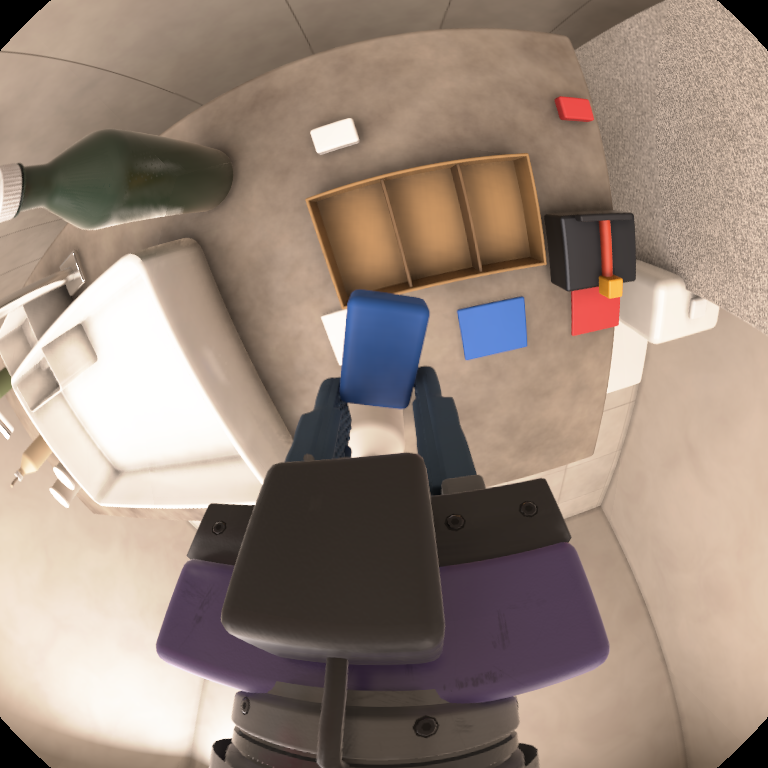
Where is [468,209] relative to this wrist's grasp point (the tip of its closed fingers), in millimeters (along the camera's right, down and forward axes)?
(97, -202, 139)

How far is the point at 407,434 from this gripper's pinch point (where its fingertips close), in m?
0.369

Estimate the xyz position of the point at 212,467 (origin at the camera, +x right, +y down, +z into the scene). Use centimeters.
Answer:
(-34.0, 16.6, 52.7)

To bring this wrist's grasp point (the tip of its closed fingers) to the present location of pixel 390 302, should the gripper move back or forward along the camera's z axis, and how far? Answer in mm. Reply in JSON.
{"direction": "back", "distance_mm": 40}

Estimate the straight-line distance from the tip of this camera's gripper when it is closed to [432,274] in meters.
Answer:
0.267

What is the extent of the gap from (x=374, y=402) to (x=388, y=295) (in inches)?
1.93

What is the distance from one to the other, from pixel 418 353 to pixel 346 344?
0.101 ft

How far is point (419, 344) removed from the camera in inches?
4.99

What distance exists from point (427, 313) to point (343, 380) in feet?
0.155

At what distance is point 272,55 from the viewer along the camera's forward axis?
0.522 m

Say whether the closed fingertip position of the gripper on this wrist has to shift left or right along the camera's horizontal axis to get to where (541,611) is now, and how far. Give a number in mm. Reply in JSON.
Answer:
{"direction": "right", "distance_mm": 31}

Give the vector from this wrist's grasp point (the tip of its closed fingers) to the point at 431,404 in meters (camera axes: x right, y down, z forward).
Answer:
(0.020, 0.002, -0.039)

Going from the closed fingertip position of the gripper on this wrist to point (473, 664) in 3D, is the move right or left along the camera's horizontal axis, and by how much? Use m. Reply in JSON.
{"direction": "right", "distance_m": 0.017}

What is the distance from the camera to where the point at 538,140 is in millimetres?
270

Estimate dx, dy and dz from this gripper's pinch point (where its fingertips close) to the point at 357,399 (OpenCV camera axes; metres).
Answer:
(-0.011, 0.001, -0.018)

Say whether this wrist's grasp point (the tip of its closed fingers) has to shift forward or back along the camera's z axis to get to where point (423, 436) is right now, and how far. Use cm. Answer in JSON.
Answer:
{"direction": "back", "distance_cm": 5.2}

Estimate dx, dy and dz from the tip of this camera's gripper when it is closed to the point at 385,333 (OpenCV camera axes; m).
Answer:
(0.002, -0.026, -0.035)

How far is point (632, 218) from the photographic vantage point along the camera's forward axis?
269mm

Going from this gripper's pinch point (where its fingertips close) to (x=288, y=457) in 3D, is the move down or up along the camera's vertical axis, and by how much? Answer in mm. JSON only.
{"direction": "down", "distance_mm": 21}

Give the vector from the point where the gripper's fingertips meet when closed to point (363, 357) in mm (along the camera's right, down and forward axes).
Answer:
(-7, -17, -29)
